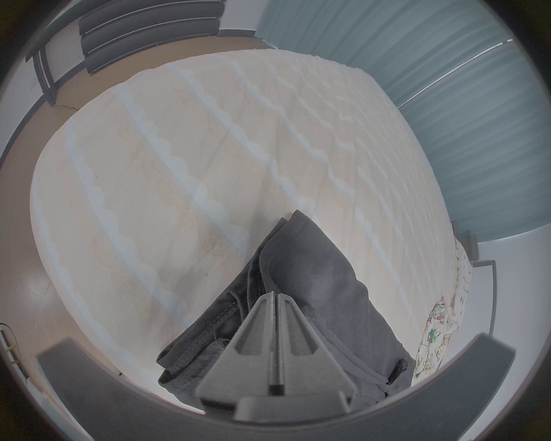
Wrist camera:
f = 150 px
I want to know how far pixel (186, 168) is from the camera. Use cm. 12.1 centimeters
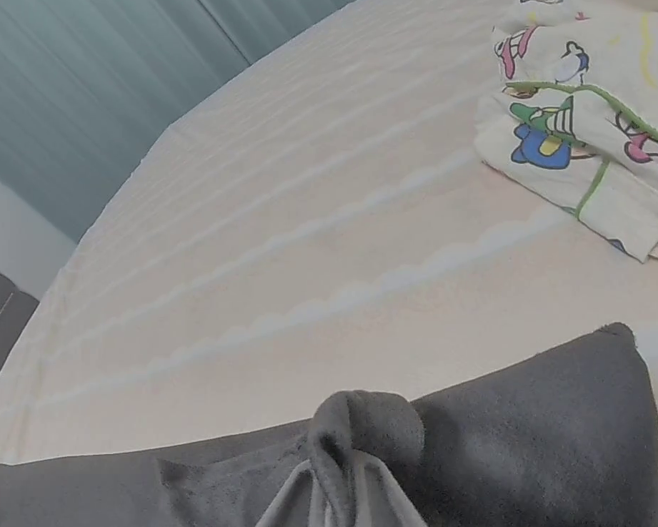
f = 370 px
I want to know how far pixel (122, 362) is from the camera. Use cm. 29.9 centimeters
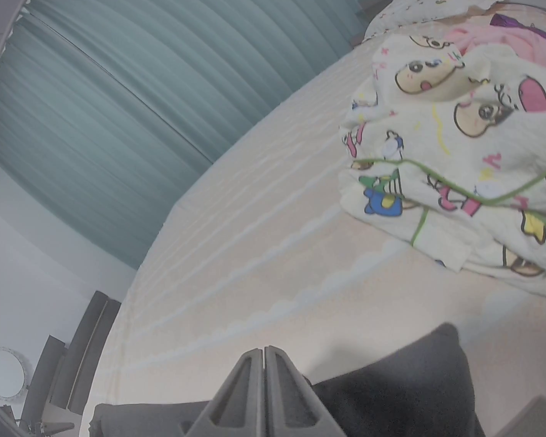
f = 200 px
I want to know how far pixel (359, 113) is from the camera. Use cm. 17.6 centimeters
